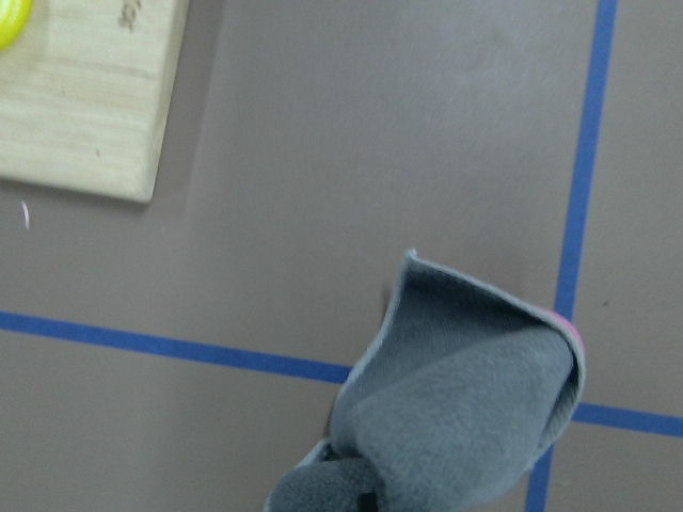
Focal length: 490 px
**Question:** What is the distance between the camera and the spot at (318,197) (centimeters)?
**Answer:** 26.5

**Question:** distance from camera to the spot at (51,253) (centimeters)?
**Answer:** 27.5

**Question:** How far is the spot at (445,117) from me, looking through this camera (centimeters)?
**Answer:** 26.2

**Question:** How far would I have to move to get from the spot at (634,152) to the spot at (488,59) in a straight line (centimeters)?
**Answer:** 9.0

